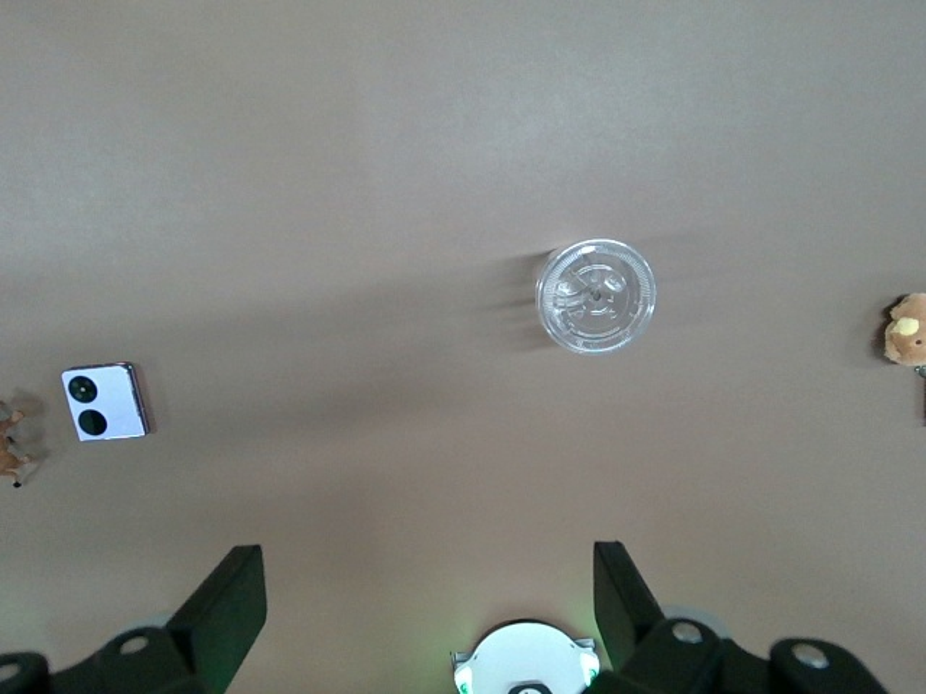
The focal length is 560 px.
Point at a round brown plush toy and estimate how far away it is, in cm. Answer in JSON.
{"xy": [905, 336], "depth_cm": 59.0}
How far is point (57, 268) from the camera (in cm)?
59.6
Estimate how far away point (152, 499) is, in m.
0.669
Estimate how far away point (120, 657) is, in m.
0.100
